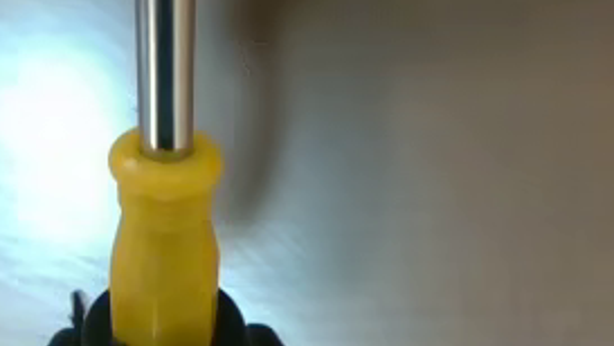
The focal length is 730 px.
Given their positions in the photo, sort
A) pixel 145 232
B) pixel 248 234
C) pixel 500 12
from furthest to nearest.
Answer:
pixel 248 234
pixel 500 12
pixel 145 232

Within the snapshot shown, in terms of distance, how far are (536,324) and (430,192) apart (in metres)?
0.039

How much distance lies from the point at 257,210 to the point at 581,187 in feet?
0.191

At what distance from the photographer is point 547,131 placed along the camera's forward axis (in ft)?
0.451

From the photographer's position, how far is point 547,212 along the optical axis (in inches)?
5.78

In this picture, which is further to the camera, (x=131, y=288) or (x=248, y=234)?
(x=248, y=234)

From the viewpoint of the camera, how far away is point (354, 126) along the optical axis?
0.445ft

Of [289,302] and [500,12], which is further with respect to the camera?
[289,302]

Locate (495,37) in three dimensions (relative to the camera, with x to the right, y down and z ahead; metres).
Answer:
(0.030, -0.023, 0.127)

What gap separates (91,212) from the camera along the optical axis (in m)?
0.144

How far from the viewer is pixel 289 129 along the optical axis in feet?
0.445

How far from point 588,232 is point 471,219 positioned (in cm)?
2.1

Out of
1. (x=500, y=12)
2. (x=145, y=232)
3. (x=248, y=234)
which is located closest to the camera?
(x=145, y=232)

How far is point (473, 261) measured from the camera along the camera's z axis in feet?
0.501

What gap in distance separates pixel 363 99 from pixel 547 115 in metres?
0.031

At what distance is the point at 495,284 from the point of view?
0.511 ft

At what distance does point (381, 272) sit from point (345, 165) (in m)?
0.026

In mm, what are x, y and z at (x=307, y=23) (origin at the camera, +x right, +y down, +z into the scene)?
(0, -25, 125)

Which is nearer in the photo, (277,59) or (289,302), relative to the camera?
(277,59)

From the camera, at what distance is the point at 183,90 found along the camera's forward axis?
69 millimetres

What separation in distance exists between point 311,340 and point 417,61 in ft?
0.220

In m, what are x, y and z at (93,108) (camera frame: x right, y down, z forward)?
(-0.040, -0.012, 0.131)

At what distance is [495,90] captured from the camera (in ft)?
0.436
